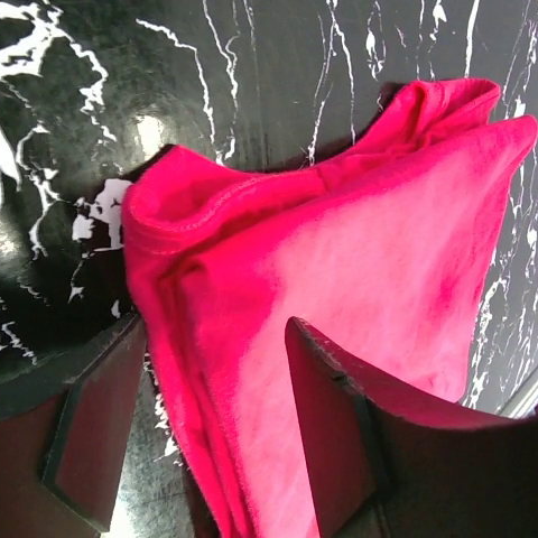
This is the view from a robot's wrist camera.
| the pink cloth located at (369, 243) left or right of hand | Right. |
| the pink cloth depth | 18.7 centimetres. |
